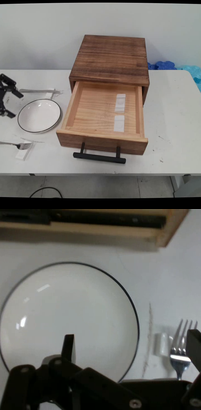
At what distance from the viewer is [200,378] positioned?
10.9cm

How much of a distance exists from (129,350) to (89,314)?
74 millimetres

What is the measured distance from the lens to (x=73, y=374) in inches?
4.71

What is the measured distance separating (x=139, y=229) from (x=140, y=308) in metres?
0.109

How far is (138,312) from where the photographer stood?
369 millimetres

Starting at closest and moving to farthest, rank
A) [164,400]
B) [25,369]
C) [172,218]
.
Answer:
1. [164,400]
2. [25,369]
3. [172,218]

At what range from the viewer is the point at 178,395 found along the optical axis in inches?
4.15

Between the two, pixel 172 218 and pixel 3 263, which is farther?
pixel 3 263

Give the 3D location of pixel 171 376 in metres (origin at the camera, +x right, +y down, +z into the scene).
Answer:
(0.097, 0.092, 0.355)

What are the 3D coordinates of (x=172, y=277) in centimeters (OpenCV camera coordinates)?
(10.6, -4.7, 38.1)

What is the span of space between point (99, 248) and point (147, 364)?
18.3cm

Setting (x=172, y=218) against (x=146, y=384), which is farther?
(x=172, y=218)

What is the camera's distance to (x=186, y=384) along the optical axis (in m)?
0.112

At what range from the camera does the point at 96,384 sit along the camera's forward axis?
0.348 feet

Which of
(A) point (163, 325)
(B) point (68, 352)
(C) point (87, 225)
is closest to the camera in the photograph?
(B) point (68, 352)

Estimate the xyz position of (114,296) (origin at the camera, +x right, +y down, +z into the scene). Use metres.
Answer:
(0.020, -0.018, 0.350)

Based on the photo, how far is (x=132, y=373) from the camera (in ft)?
1.160

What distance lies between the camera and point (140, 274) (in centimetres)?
38.0

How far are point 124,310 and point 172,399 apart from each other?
245 millimetres

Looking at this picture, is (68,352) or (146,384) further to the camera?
(68,352)

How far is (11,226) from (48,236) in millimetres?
59

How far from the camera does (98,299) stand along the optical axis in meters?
0.357
